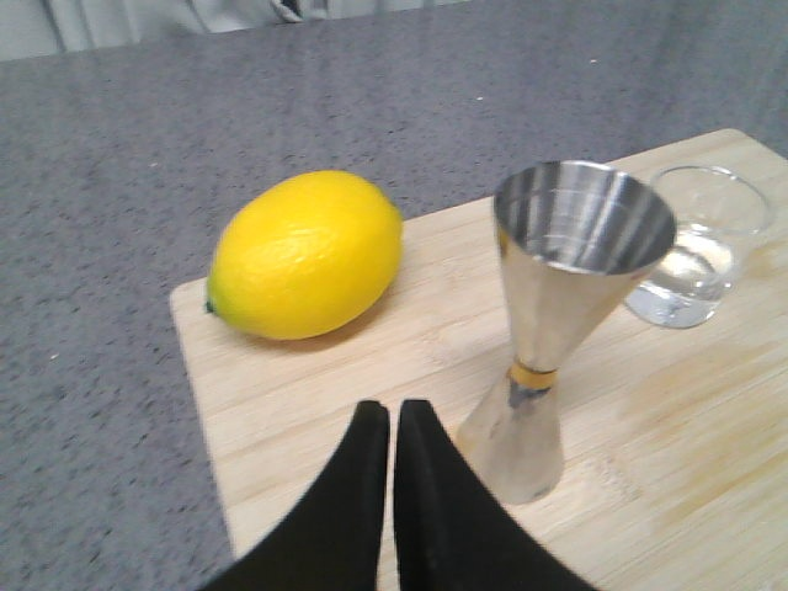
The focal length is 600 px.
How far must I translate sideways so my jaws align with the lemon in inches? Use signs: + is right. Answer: -1.2
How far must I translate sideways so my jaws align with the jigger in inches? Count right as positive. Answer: 2.2
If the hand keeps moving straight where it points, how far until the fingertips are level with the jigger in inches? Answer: 2.7
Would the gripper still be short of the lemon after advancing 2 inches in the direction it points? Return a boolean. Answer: True
